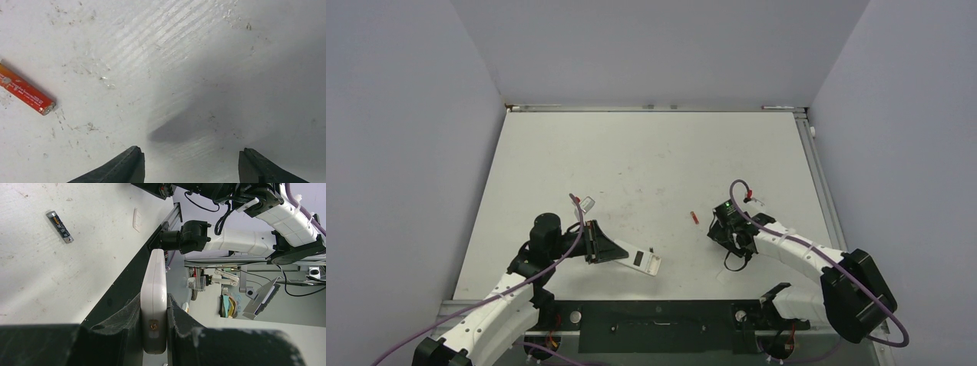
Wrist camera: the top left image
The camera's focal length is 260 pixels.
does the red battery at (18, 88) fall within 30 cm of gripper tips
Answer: Yes
